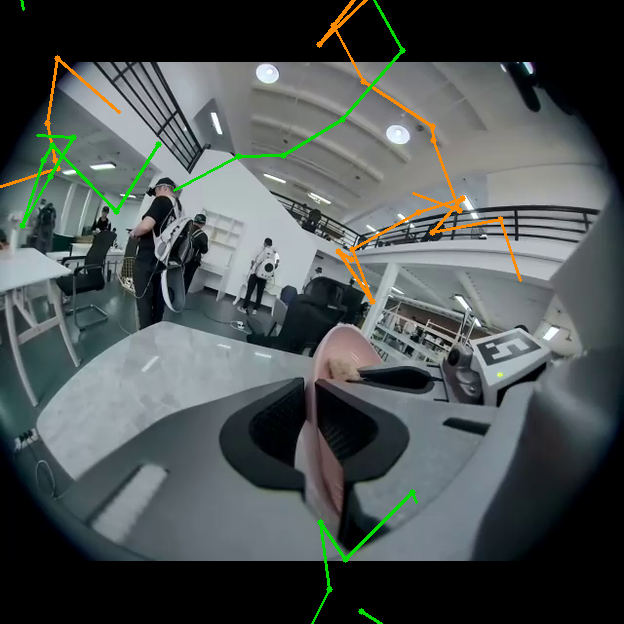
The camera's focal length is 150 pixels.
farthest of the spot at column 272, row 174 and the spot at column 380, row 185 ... the spot at column 272, row 174
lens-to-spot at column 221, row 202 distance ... 269 cm
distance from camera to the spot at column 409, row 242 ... 341 cm
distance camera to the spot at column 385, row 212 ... 535 cm
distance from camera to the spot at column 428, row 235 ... 283 cm
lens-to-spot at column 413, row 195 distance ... 359 cm
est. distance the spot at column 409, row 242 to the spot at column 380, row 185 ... 343 cm
